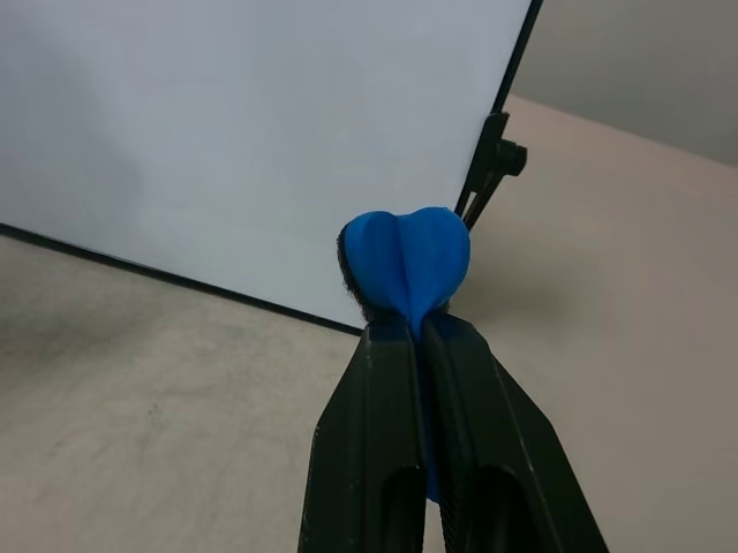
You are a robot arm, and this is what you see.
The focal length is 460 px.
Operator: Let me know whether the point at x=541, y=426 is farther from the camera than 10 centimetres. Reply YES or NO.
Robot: NO
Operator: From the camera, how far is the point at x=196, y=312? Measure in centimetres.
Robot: roughly 23.4 centimetres
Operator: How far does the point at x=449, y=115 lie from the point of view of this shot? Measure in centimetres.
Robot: roughly 18.4 centimetres
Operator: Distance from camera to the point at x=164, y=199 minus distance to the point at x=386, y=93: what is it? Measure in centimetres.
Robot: roughly 3.4 centimetres
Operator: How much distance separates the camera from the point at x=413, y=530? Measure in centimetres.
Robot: roughly 6.1 centimetres
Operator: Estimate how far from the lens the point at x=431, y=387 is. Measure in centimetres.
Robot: roughly 7.6 centimetres
